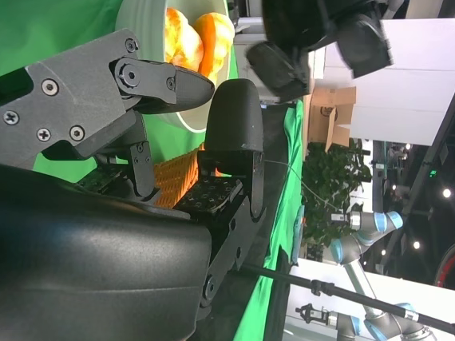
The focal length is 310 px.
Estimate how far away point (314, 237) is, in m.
4.229
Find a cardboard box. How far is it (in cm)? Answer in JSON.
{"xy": [329, 106], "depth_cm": 236.1}
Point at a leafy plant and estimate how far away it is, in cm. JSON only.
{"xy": [334, 172], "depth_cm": 442.3}
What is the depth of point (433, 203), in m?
5.137
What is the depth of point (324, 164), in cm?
442.6
